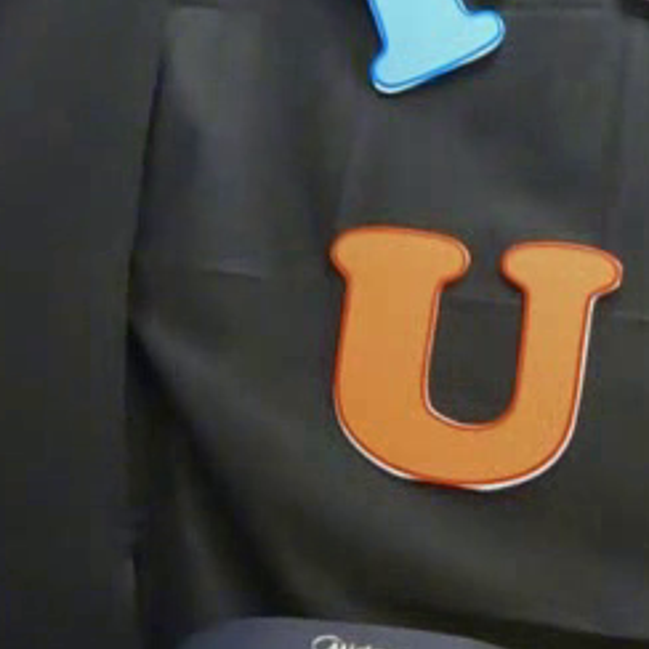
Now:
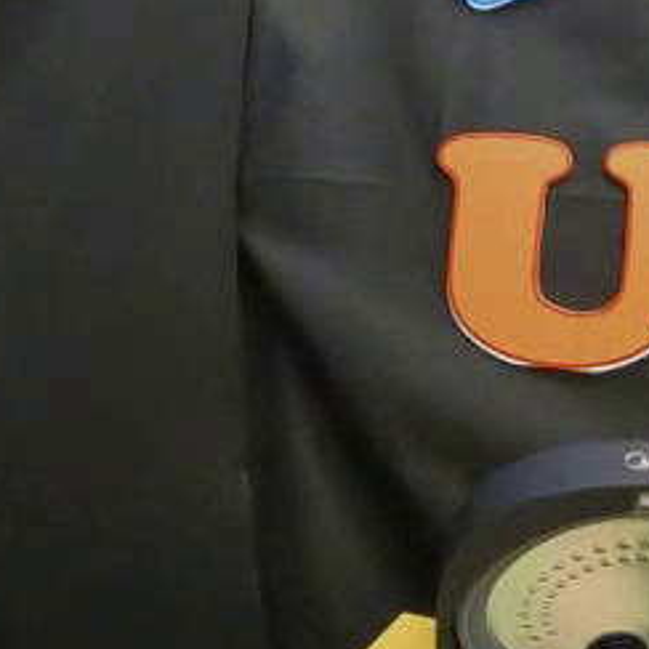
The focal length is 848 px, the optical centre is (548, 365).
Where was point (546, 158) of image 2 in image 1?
[442, 257]
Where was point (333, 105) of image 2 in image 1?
[235, 191]
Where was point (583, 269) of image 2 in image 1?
[475, 380]
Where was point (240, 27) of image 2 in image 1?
[149, 108]
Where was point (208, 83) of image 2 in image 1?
[109, 166]
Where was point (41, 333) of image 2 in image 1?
out of view
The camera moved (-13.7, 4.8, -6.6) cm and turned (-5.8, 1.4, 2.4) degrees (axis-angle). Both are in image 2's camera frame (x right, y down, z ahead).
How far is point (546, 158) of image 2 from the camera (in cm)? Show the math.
Match in image 1: (442, 257)
Lens distortion: too large to triangulate
Depth ≈ 93.5 cm
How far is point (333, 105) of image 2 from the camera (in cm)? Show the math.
Match in image 1: (235, 191)
Lens distortion: too large to triangulate
Depth ≈ 94.0 cm
